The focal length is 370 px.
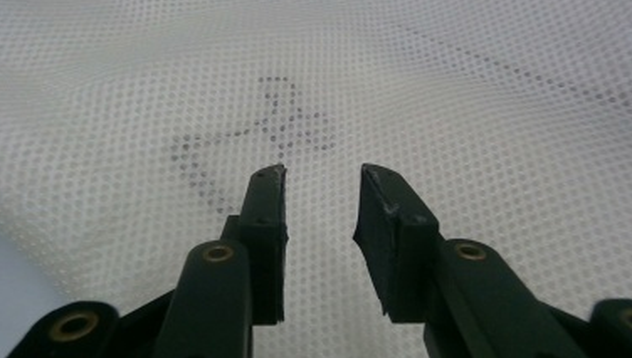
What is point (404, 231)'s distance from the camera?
0.077 metres

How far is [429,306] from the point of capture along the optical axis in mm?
78

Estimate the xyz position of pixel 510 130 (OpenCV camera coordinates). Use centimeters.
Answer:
(10.7, -2.7, 20.5)

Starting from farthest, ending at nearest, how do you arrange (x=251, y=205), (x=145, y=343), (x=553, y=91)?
(x=553, y=91) → (x=251, y=205) → (x=145, y=343)

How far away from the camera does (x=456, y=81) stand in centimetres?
22.9

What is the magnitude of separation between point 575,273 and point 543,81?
0.374 ft

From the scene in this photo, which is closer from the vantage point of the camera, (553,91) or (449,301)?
(449,301)

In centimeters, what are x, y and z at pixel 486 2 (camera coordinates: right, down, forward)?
(10.8, -11.2, 23.7)

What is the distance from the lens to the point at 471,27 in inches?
9.35

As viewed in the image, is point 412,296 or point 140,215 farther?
point 140,215

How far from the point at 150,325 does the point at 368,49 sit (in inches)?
8.69

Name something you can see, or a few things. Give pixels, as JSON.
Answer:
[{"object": "mesh", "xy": [451, 84]}]

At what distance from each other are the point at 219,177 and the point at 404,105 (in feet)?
0.390

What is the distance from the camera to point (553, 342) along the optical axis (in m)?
0.053

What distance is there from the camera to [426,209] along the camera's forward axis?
3.25 inches

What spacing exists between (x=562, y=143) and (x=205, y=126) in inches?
7.38

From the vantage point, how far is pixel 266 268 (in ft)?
0.249

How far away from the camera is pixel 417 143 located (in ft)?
0.679
